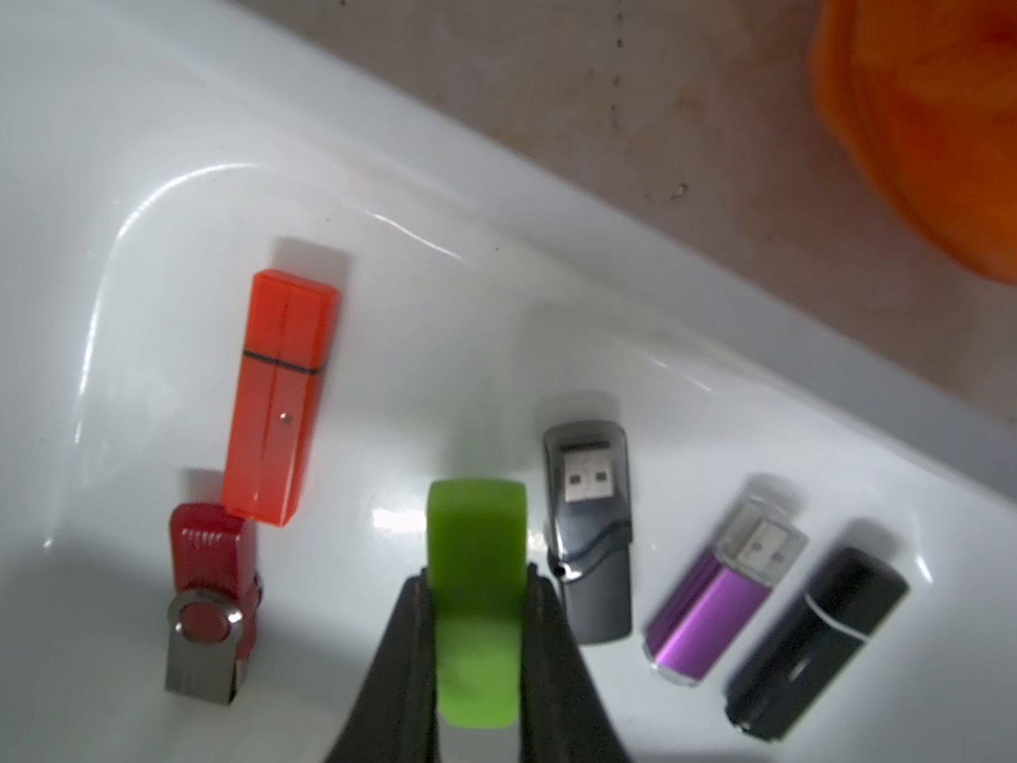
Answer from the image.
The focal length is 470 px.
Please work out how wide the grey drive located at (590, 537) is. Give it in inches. The grey drive located at (590, 537) is approximately 0.8 inches in width.
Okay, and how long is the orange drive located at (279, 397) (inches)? The real-world length of the orange drive located at (279, 397) comes to approximately 2.2 inches.
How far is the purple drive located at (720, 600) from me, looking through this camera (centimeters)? The purple drive located at (720, 600) sits 12.1 centimeters from the camera.
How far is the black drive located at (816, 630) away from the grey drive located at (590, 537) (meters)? As the crow flies, the black drive located at (816, 630) to the grey drive located at (590, 537) is 0.067 meters.
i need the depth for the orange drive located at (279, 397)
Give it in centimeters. The orange drive located at (279, 397) appears at a camera distance of 10.5 centimeters.
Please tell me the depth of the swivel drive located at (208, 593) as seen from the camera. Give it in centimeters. In this image, the depth of the swivel drive located at (208, 593) is roughly 11.7 centimeters.
